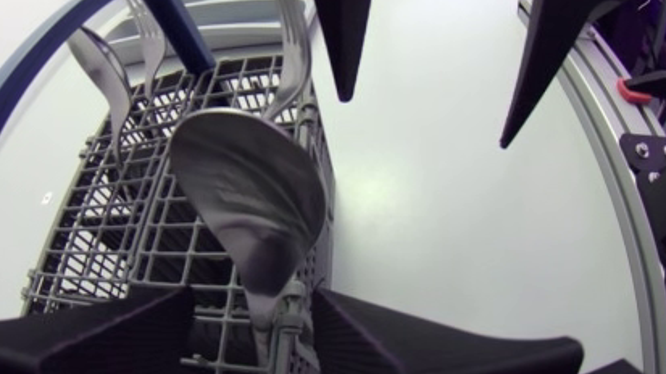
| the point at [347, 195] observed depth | 29.7 centimeters |
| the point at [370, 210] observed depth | 28.6 centimeters |
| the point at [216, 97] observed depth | 20.7 centimeters |
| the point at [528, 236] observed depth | 25.2 centimeters |
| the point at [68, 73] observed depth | 57.3 centimeters |
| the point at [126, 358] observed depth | 5.8 centimeters |
